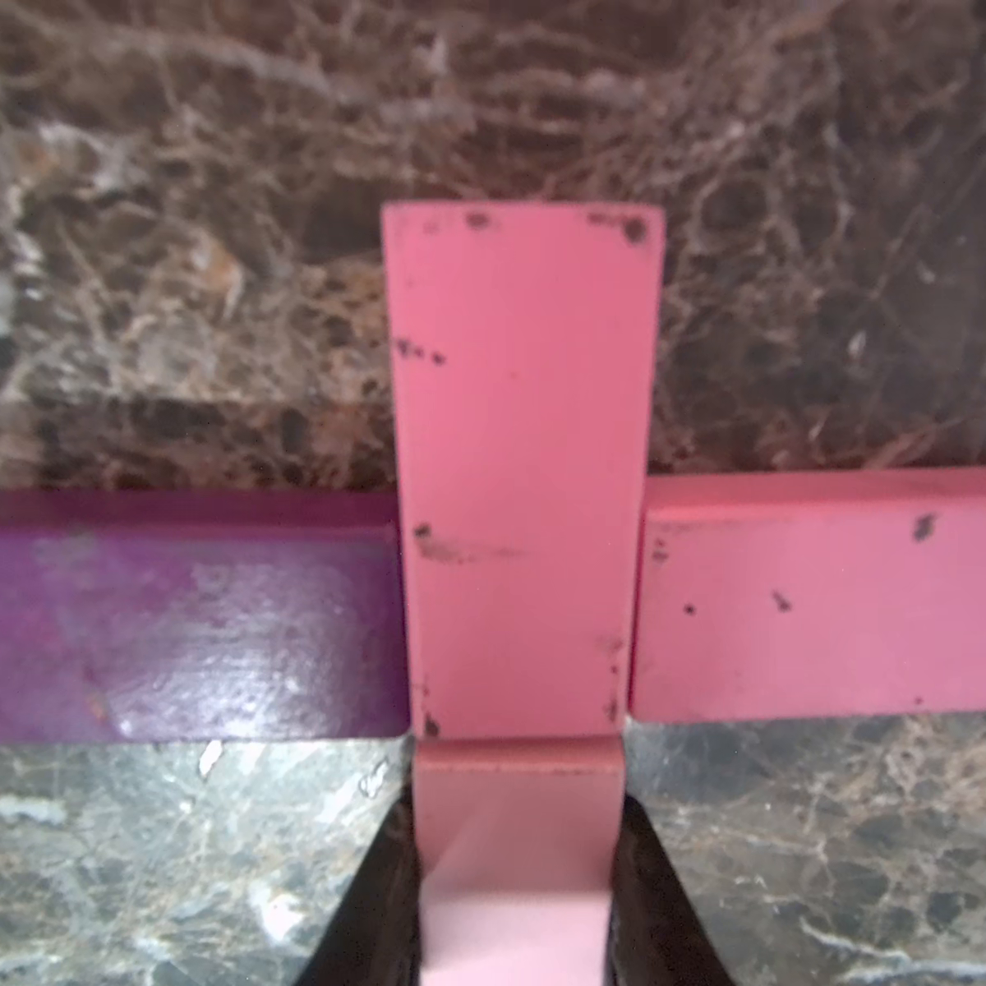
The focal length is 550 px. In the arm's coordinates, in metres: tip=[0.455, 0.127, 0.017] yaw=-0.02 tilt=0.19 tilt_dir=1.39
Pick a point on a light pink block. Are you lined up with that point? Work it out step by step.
Light pink block: pixel (515, 888)
Going straight down, the gripper lands at: (511, 822)
Error right in the image: about 0.000 m
Error up in the image: about 0.001 m
Image right, in the arm's axes = (cos(yaw), sin(yaw)) = (cos(-0.02), sin(-0.02)) = (1.000, -0.020)
Image up, in the arm's axes = (-sin(yaw), cos(yaw)) = (0.020, 1.000)
Move = error right * image right + error up * image up = 0.000 * (1.000, -0.020) + 0.001 * (0.020, 1.000) = (0.000, 0.001) m
Goal = tip + move = (0.455, 0.127) + (0.000, 0.001) = (0.455, 0.128) m
Distance to move = sqrt(0.000^2 + 0.001^2) = 0.001 m
Lined up (within 0.02 m)? 0.001 < 0.02, so yes
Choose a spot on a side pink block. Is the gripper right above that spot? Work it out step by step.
Side pink block: pixel (870, 598)
Going straight down, the gripper lands at: (511, 822)
Error right in the image: about 0.045 m
Error up in the image: about 0.045 m
Image right, in the arm's axes = (cos(yaw), sin(yaw)) = (cos(-0.02), sin(-0.02)) = (1.000, -0.020)
Image up, in the arm's axes = (-sin(yaw), cos(yaw)) = (0.020, 1.000)
Move = error right * image right + error up * image up = 0.045 * (1.000, -0.020) + 0.045 * (0.020, 1.000) = (0.046, 0.044) m
Goal = tip + move = (0.455, 0.127) + (0.046, 0.044) = (0.501, 0.171) m
Distance to move = sqrt(0.046^2 + 0.044^2) = 0.064 m
Lined up (within 0.02 m)? 0.064 >= 0.02, so no
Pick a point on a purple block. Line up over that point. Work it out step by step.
Purple block: pixel (154, 615)
Going straight down, the gripper lands at: (511, 822)
Error right in the image: about -0.046 m
Error up in the image: about 0.043 m
Image right, in the arm's axes = (cos(yaw), sin(yaw)) = (cos(-0.02), sin(-0.02)) = (1.000, -0.020)
Image up, in the arm's axes = (-sin(yaw), cos(yaw)) = (0.020, 1.000)
Move = error right * image right + error up * image up = -0.046 * (1.000, -0.020) + 0.043 * (0.020, 1.000) = (-0.045, 0.044) m
Goal = tip + move = (0.455, 0.127) + (-0.045, 0.044) = (0.410, 0.171) m
Distance to move = sqrt((-0.045)^2 + 0.044^2) = 0.063 m
Lined up before the move (within 0.02 m)? 0.063 >= 0.02, so no
